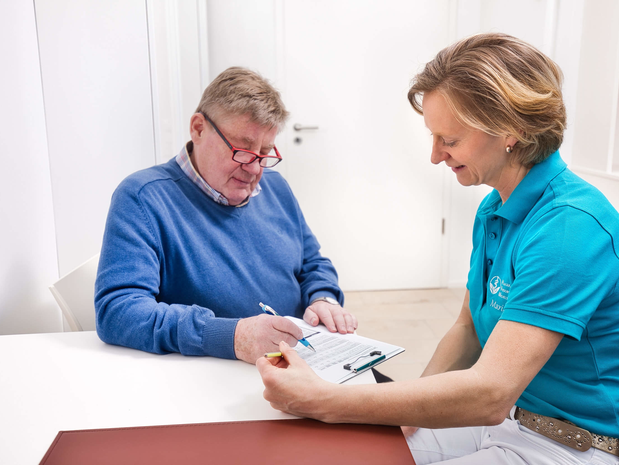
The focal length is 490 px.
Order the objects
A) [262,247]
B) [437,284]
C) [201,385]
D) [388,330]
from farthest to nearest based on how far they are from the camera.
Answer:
[437,284]
[388,330]
[262,247]
[201,385]

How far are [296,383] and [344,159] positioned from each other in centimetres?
268

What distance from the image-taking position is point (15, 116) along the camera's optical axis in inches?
52.4

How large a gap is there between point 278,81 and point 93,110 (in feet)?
5.39

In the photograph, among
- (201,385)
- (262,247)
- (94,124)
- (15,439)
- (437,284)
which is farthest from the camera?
(437,284)

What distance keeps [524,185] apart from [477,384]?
0.39 m

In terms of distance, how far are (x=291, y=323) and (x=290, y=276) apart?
46cm

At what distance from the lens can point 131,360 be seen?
957 millimetres

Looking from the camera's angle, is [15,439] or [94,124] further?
[94,124]

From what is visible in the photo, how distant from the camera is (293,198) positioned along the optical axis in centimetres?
157

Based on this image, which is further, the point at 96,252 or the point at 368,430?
the point at 96,252

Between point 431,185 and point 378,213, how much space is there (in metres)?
0.42

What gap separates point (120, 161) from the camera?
6.28 ft

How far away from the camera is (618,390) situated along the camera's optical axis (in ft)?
2.79

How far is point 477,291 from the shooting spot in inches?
41.4

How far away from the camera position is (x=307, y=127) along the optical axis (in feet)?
10.7

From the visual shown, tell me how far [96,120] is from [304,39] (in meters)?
1.81

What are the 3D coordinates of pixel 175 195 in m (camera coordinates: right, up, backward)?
(-0.35, 0.10, -1.27)

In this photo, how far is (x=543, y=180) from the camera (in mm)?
901

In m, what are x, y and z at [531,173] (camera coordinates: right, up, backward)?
(0.43, 0.11, -0.93)

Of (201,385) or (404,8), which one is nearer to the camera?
(201,385)

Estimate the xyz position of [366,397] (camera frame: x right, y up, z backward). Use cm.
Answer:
(9, -25, -75)

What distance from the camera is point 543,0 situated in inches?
103
